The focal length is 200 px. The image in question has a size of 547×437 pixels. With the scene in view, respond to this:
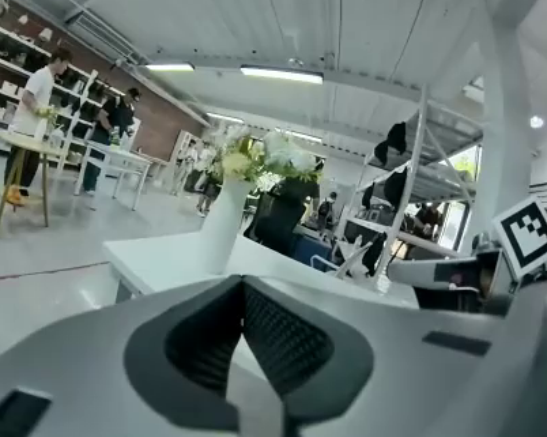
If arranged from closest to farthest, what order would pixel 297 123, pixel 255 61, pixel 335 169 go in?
pixel 255 61 → pixel 297 123 → pixel 335 169

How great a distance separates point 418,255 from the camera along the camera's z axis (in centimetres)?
235.9

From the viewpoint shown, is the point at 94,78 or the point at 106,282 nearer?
the point at 106,282

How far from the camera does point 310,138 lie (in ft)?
15.181

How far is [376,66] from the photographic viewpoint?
6.618 ft

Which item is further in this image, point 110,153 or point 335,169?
point 335,169

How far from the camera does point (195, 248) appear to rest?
571 millimetres

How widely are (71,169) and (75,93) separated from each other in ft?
4.896

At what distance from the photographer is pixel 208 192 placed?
4052mm

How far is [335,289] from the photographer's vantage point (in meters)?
0.710

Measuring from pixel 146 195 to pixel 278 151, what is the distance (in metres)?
4.144

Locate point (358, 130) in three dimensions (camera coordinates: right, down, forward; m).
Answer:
(1.870, -1.804, 4.040)

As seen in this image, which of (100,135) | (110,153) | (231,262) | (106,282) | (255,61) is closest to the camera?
(231,262)

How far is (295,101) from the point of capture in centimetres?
363.1

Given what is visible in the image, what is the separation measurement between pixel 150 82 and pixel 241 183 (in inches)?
200.69

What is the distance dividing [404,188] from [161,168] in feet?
17.111

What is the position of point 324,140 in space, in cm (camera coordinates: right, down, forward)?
(126.4, -180.8, 467.8)

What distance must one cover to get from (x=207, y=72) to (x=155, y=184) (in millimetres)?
3034

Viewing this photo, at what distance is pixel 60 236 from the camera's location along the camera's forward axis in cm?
120.2

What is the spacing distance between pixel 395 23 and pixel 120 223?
363.6cm

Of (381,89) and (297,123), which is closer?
(381,89)

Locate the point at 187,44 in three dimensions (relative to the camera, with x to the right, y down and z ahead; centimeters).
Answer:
(-137.0, -287.4, 242.8)

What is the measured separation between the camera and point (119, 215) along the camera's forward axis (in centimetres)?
218.9
